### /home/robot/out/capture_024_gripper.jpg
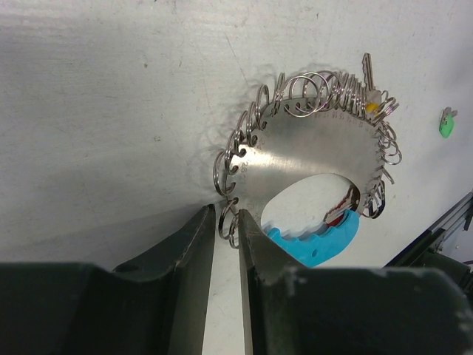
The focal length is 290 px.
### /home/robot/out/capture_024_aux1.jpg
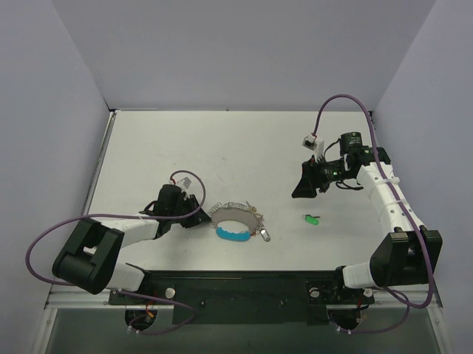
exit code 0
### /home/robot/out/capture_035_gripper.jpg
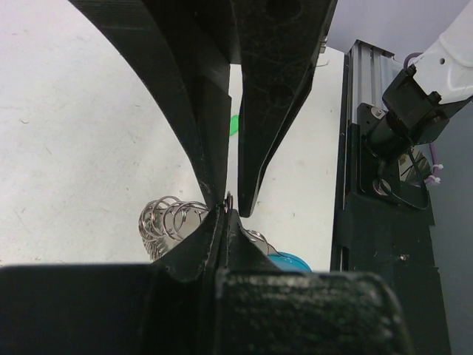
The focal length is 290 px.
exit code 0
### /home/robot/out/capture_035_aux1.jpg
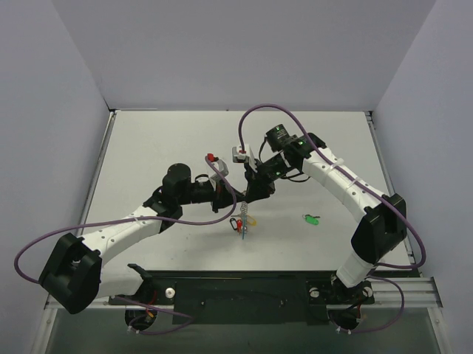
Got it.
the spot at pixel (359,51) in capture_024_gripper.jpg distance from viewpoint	197 millimetres
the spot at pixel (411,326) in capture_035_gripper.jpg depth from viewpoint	345 millimetres
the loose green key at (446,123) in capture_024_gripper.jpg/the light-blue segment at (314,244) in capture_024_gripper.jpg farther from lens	the loose green key
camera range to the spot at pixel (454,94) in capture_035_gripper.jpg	329 millimetres
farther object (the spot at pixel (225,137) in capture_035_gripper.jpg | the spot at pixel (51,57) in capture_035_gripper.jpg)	the spot at pixel (51,57) in capture_035_gripper.jpg
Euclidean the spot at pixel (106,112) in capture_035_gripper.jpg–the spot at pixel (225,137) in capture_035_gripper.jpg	318 millimetres
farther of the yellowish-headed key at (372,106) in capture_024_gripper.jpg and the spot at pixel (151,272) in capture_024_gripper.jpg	the yellowish-headed key at (372,106) in capture_024_gripper.jpg
